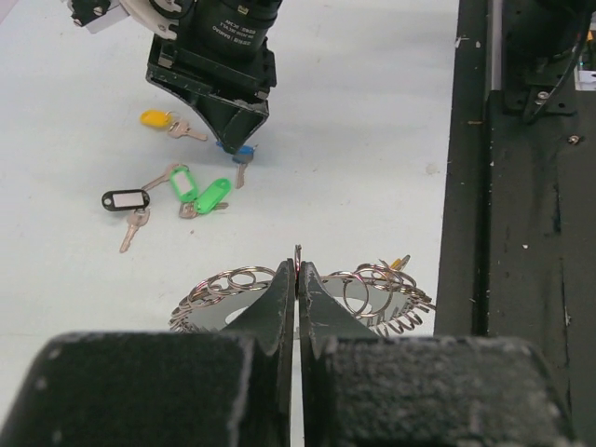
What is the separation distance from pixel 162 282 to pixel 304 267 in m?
0.27

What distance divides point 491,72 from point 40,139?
56.4cm

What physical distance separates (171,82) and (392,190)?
22.8 centimetres

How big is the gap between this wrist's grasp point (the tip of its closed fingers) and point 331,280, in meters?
0.04

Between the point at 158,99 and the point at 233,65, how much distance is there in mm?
230

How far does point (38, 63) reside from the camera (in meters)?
0.53

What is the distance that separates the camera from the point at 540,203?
346mm

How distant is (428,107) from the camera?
0.41 m

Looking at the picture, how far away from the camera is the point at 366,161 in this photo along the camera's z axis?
391mm

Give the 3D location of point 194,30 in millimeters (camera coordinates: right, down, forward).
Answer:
(-78, -143, 264)

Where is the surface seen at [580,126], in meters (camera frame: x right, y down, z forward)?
(0.290, -0.104, 0.374)

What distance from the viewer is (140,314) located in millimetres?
350

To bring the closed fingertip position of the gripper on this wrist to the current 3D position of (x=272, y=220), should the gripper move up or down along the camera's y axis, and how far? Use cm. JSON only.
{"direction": "up", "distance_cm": 2.4}

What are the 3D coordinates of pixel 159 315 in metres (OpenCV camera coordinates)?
(-0.136, 0.085, 0.347)

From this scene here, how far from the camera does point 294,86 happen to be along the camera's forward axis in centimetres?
44.8

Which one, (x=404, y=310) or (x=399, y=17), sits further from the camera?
(x=399, y=17)

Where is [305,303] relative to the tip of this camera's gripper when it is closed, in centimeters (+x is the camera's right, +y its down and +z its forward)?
(0.3, 0.4, -4.9)

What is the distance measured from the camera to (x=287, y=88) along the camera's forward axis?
44.8 cm

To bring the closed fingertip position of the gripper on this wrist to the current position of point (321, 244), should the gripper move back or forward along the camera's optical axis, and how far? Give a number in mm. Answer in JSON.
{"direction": "forward", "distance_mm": 208}

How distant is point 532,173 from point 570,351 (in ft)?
0.55

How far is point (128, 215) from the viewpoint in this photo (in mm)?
398

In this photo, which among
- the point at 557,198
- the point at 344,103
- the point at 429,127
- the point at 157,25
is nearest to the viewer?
the point at 157,25

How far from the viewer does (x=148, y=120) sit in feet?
1.47

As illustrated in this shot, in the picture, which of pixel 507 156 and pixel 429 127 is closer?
pixel 507 156

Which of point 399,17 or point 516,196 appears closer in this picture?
point 516,196

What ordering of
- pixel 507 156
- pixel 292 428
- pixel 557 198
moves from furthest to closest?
pixel 507 156 → pixel 557 198 → pixel 292 428

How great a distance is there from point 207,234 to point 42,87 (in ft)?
1.18
